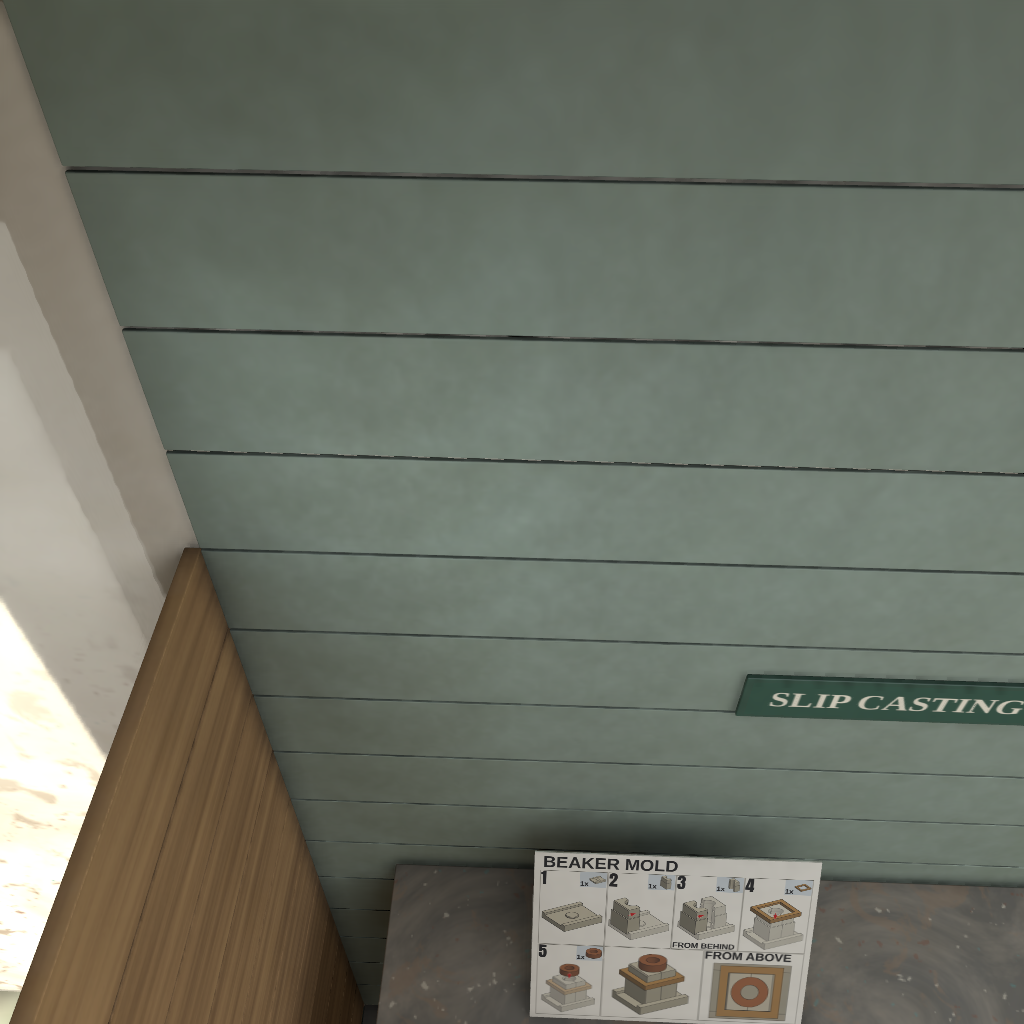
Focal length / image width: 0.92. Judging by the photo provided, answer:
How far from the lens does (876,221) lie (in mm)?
743

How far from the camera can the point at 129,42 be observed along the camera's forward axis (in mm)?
666

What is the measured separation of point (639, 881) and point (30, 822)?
103.1 cm

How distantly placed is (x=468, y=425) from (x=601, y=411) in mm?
129

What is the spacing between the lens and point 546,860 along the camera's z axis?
139.5 cm

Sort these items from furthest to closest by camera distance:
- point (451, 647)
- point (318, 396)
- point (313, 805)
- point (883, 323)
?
point (313, 805) → point (451, 647) → point (318, 396) → point (883, 323)

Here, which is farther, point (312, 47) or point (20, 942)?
point (20, 942)

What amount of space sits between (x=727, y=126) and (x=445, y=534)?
1.674ft

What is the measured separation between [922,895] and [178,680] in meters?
1.306

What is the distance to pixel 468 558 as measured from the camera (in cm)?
105.9

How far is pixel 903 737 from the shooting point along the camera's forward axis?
1.295 meters

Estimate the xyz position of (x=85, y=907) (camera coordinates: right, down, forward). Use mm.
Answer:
(-366, 340, 812)

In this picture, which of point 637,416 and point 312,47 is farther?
point 637,416

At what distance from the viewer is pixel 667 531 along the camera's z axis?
101.2 cm

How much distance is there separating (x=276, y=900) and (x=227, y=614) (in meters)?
0.547

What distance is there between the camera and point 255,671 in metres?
1.238

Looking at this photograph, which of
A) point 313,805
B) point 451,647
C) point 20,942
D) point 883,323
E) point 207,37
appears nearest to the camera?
point 207,37

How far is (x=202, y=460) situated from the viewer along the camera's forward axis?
96.1 centimetres

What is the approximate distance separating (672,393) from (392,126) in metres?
0.343

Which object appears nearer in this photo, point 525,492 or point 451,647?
point 525,492

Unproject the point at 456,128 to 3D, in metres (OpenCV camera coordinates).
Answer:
(-0.041, -0.285, 0.702)

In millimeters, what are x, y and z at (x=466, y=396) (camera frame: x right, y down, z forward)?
(-43, -108, 887)

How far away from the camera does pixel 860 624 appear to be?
1.116 meters
